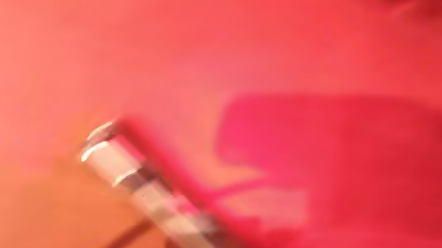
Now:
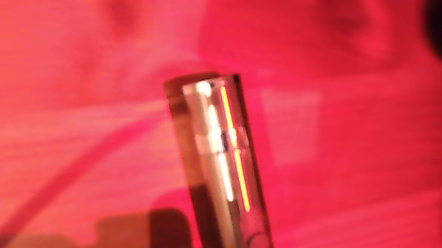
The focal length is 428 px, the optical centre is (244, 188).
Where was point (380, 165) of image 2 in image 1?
out of view
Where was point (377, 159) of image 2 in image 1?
out of view
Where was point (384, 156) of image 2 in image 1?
out of view
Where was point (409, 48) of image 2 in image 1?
out of view
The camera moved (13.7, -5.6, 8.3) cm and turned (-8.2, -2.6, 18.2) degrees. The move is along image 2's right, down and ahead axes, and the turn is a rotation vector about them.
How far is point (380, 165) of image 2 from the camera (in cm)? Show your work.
Same point in image 1: out of view, so can't triangulate
Depth ≈ 16.1 cm
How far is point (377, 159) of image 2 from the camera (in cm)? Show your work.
Same point in image 1: out of view, so can't triangulate
Depth ≈ 16.0 cm
